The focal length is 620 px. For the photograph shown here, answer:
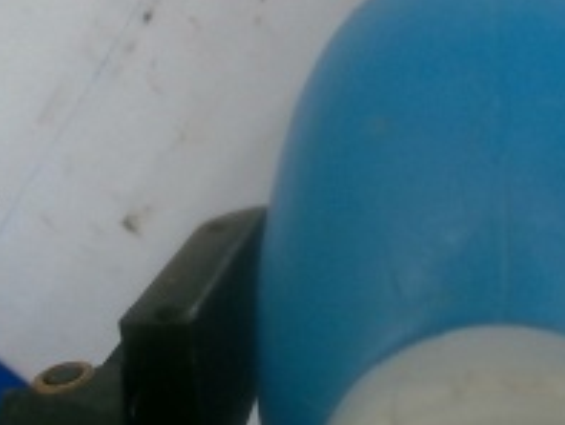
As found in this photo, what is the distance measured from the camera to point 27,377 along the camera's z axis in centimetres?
27.6

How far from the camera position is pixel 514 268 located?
65 mm

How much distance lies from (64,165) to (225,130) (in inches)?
2.52

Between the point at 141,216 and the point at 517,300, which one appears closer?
the point at 517,300

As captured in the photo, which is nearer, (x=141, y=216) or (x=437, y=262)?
(x=437, y=262)

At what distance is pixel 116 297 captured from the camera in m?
0.258

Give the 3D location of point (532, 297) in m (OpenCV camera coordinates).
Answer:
(0.027, 0.009, 0.064)

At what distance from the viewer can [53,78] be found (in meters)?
0.244

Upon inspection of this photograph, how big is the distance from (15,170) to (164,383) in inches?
7.99

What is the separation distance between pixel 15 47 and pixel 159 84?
0.178ft

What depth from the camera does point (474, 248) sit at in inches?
2.64

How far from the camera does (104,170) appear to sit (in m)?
0.247

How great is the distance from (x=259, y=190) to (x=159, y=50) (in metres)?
0.060

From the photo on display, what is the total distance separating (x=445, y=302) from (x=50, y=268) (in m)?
0.223

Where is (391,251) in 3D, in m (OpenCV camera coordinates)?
(0.013, 0.004, 0.070)

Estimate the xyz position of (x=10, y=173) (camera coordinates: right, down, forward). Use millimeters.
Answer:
(-101, -14, 256)

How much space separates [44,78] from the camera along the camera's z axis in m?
0.245

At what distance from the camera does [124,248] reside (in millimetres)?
252

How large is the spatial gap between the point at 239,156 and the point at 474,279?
174 mm

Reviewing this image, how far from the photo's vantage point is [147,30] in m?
0.232
